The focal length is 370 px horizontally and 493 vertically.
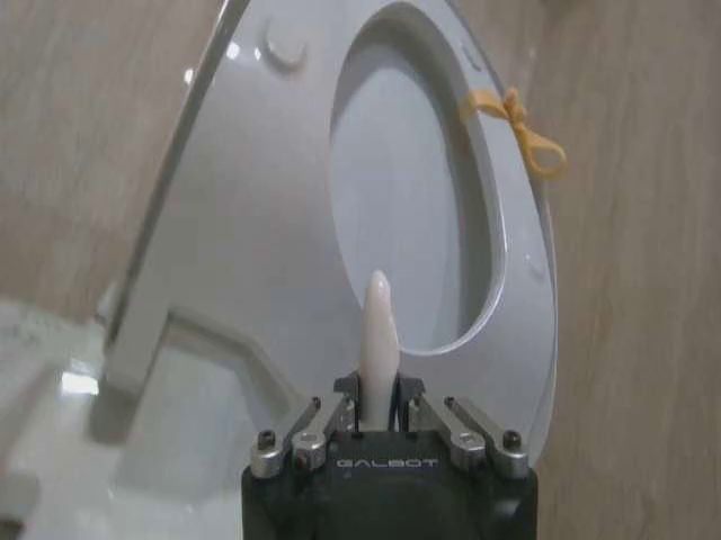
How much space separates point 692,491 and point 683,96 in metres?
0.473

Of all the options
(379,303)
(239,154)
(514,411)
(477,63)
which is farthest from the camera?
(477,63)

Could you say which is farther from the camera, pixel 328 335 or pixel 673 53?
pixel 673 53

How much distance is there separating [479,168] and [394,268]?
12.9 centimetres

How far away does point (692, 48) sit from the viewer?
2.049 feet

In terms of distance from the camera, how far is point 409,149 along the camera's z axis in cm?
38.8

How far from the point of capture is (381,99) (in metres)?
0.378

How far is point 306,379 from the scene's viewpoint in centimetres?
24.9

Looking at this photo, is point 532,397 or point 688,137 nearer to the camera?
point 532,397

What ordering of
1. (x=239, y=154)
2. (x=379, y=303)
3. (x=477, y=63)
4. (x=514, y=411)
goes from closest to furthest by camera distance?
(x=379, y=303) < (x=239, y=154) < (x=514, y=411) < (x=477, y=63)

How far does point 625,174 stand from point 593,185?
0.185 feet

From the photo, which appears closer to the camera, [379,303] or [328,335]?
[379,303]

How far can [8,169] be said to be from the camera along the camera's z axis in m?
0.417

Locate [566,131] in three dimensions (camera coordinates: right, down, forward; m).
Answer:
(0.434, -0.238, 0.790)

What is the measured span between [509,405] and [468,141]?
0.219 meters

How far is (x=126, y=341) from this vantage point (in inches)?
8.31

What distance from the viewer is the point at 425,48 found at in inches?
16.32

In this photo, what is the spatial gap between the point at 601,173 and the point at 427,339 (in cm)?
54.5

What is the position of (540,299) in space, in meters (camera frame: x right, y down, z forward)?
(0.168, 0.016, 0.353)

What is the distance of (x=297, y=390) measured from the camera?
0.250 meters

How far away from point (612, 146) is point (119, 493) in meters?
0.822

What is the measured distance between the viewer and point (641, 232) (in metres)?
0.597

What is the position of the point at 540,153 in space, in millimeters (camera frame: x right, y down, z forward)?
(204, -109, 427)
